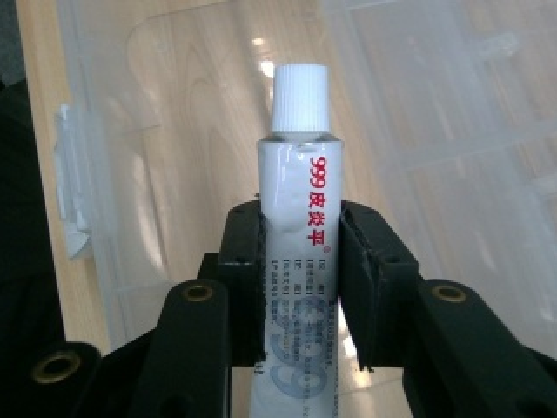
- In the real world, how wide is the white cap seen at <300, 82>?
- 14 mm
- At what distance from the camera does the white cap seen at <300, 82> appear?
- 94 mm
